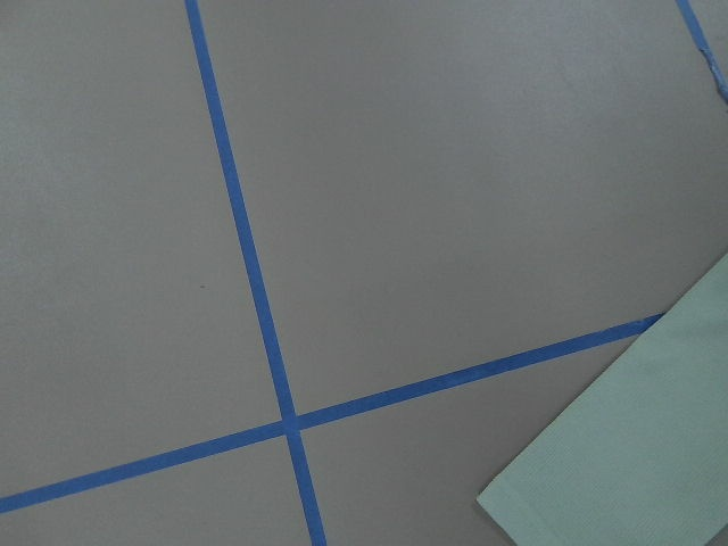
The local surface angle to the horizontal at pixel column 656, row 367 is 0 deg.
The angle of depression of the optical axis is 79 deg.
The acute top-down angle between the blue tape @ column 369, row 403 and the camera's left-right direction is 15 deg.
